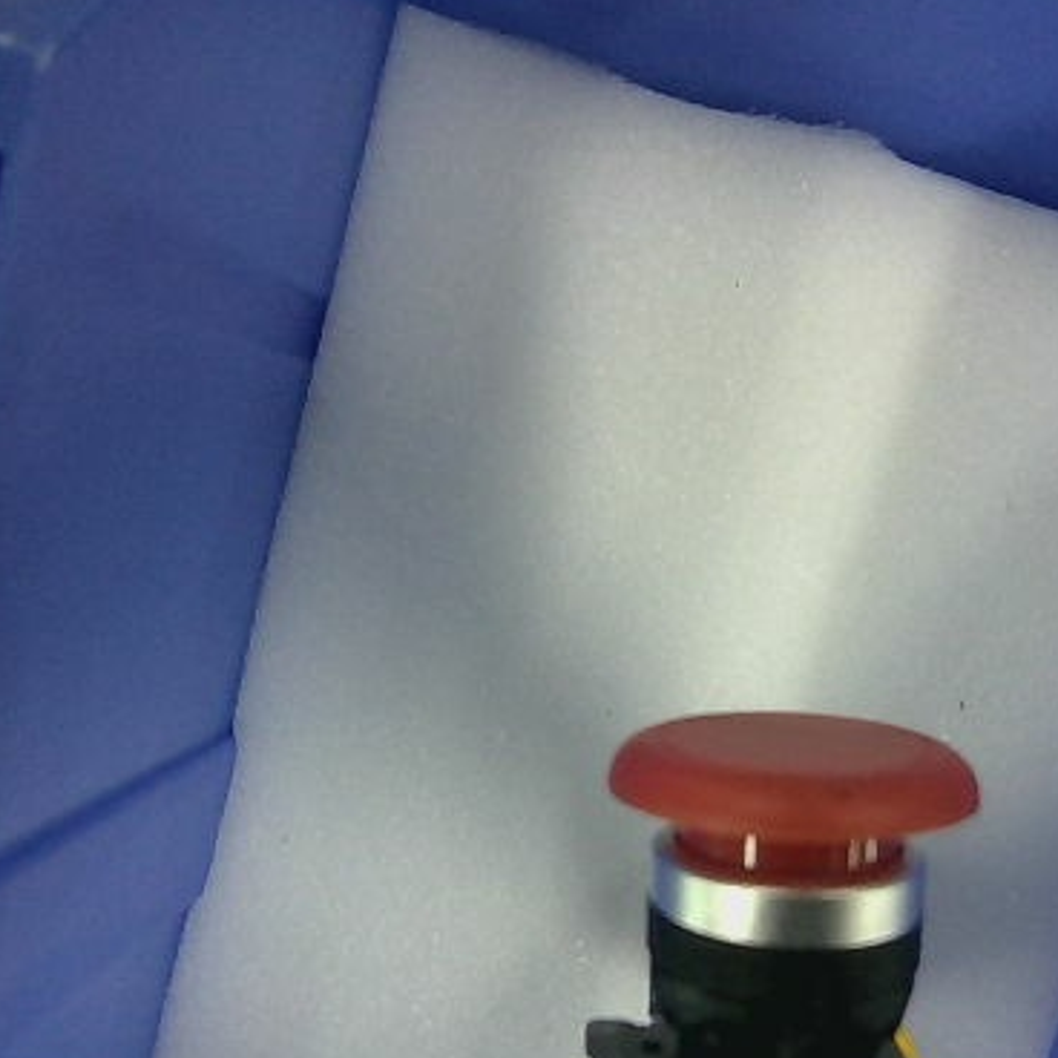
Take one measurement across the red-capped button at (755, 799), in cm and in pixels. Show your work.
Real span ≈ 4.1 cm
Opposite edges: (625, 799), (978, 799)
Span in the image = 978 - 625 = 353 px
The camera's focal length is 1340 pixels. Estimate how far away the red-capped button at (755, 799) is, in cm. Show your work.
Depth = focal length · real span / span in the image = 1340 · 4.1 / 353 = 15.6 cm
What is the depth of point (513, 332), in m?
0.244
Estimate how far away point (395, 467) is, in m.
0.248
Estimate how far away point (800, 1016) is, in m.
0.144
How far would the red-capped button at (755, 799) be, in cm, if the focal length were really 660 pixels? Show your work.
Depth = focal length · real span / span in the image = 660 · 4.1 / 353 = 7.7 cm
